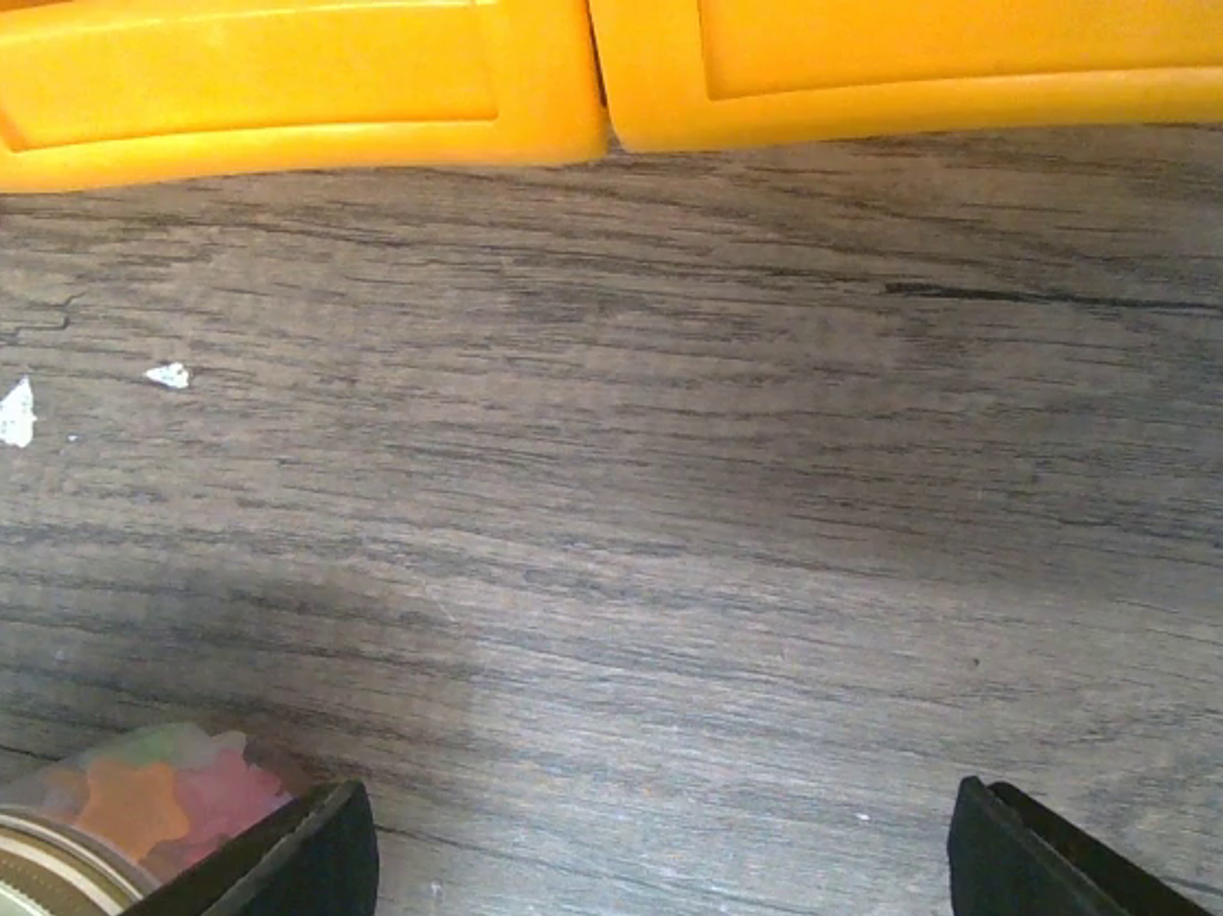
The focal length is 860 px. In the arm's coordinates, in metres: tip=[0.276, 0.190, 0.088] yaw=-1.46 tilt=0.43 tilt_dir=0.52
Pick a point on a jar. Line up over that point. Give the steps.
Jar: at (53, 853)
Spot straight below the gripper: (727, 682)
Error right in the image ≈ -0.100 m
Error up in the image ≈ -0.019 m
Image right, in the arm's axes = (cos(yaw), sin(yaw)) = (cos(-1.46), sin(-1.46)) = (0.111, -0.994)
Image up, in the arm's axes = (-sin(yaw), cos(yaw)) = (0.994, 0.111)
Move = error right × image right + error up × image up = -0.100 × (0.111, -0.994) + (-0.019) × (0.994, 0.111) = (-0.030, 0.097) m
New position = tip + move = (0.276, 0.190) + (-0.030, 0.097) = (0.246, 0.287) m
Length of the move = √((-0.030)² + 0.097²) = 0.102 m
Already lined up (within 0.02 m)? 0.102 ≥ 0.02, so no
